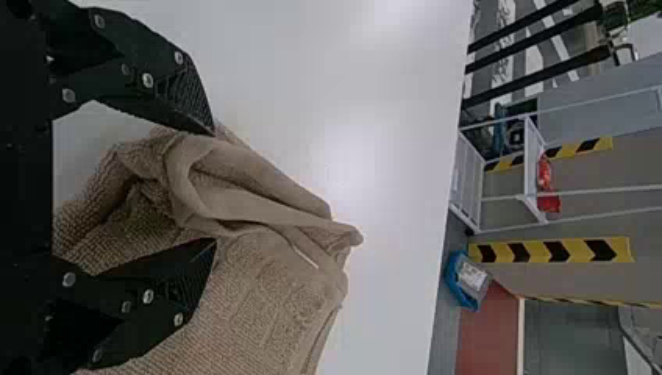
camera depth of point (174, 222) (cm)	21
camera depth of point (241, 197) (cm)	23
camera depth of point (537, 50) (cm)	424
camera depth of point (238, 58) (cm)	29
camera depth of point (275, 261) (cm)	25
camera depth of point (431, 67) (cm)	52
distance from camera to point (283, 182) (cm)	25
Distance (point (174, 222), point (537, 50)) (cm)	512
